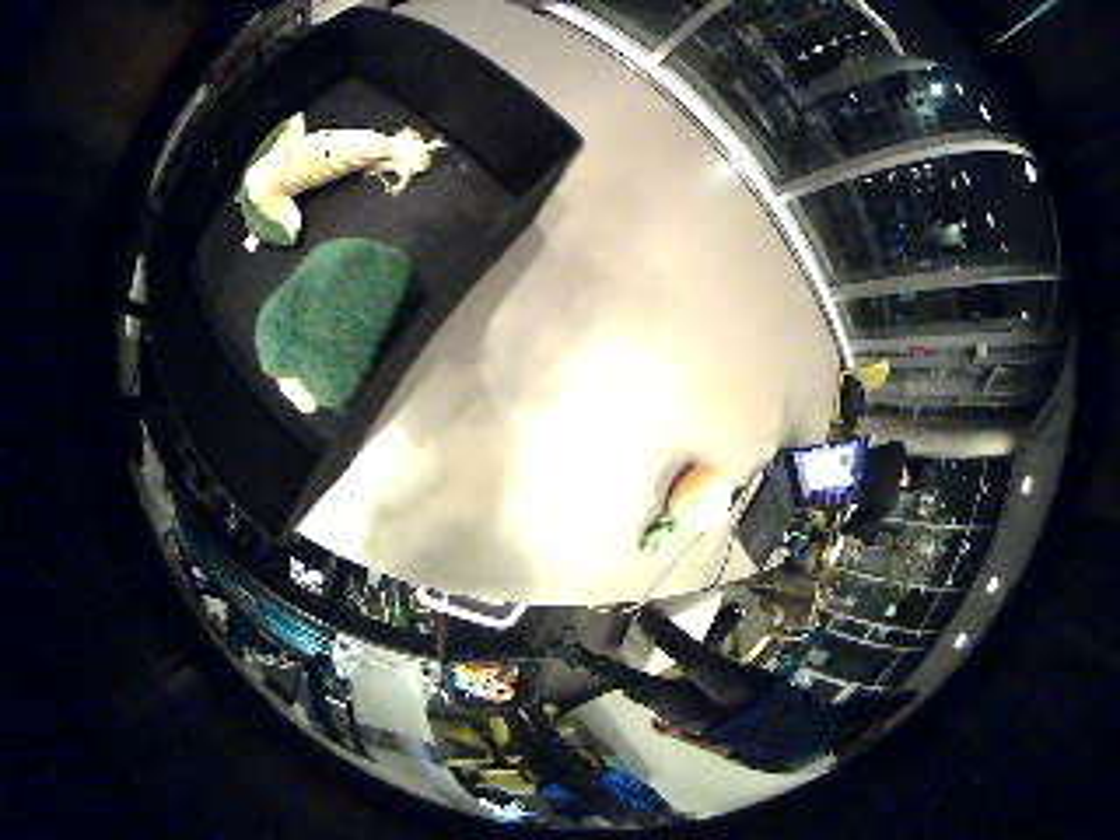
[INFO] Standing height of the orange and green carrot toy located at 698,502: 84 mm
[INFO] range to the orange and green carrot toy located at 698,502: 334 mm
